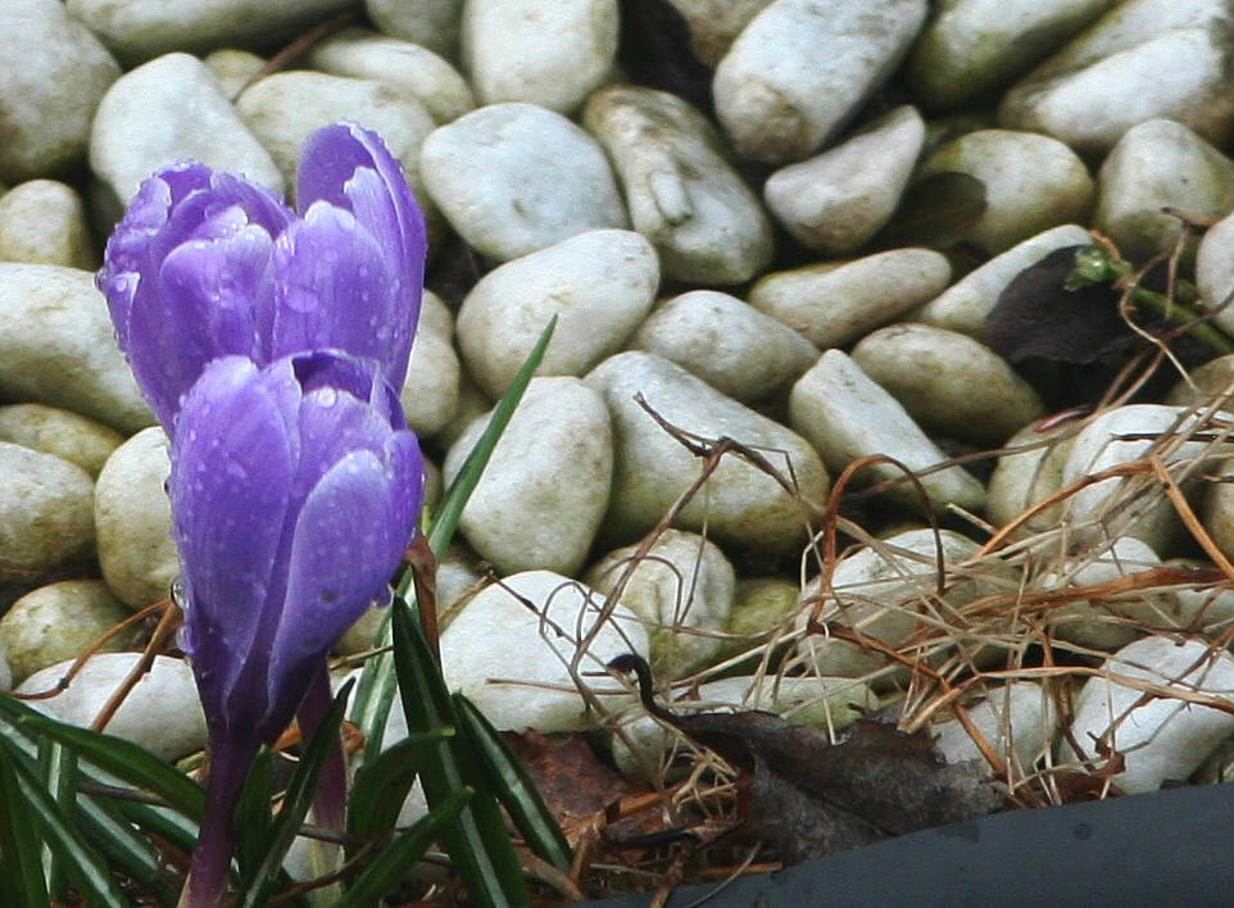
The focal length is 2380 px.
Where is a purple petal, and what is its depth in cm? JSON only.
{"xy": [230, 518], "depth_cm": 25.9}
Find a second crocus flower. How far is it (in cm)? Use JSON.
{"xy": [268, 267], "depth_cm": 26.8}
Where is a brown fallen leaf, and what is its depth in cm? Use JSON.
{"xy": [829, 775], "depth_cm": 33.6}
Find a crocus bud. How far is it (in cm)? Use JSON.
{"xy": [284, 525], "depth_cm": 26.1}
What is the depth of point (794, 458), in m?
0.48
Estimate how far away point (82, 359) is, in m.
0.49
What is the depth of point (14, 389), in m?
0.50
